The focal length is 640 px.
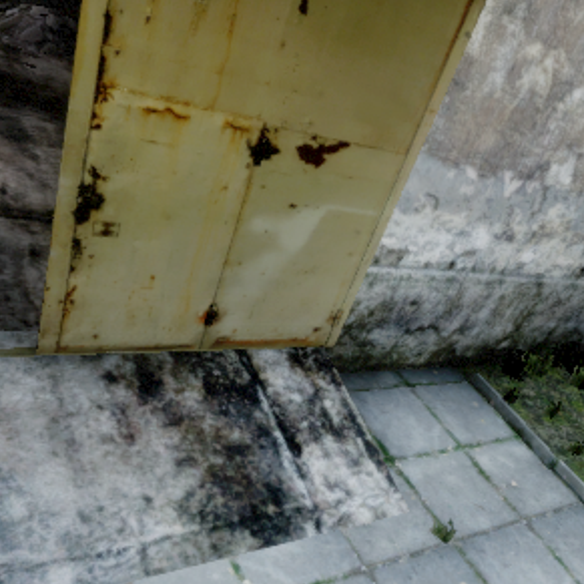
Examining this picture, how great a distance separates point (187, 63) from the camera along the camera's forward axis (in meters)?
4.39

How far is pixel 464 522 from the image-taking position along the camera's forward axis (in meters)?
5.53

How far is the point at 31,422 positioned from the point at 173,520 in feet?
4.04

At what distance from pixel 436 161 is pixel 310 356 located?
2179mm

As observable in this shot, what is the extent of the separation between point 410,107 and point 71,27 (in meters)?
9.04

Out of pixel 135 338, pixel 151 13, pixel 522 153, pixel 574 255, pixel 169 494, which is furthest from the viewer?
pixel 574 255

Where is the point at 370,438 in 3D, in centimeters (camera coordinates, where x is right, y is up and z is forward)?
(75, -140, 590)

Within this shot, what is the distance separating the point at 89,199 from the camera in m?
4.59

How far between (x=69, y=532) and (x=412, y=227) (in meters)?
3.98

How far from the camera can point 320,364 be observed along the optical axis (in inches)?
251

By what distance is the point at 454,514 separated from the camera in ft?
18.3

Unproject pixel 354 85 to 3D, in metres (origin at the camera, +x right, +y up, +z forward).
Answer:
(0.49, 1.50, 5.03)

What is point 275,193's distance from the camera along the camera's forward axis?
525 cm

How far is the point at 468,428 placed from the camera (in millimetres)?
6882

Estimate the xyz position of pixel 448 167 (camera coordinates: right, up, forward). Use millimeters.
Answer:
(1450, 1103, 5986)

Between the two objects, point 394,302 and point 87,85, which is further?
point 394,302

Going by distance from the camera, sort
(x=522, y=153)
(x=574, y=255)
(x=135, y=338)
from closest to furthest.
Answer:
1. (x=135, y=338)
2. (x=522, y=153)
3. (x=574, y=255)

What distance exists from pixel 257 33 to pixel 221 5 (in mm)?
300

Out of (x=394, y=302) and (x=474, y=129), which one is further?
(x=394, y=302)

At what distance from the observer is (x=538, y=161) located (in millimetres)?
6509

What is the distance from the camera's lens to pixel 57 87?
10493mm

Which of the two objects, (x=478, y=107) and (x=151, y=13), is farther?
(x=478, y=107)

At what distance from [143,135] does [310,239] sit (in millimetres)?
1722
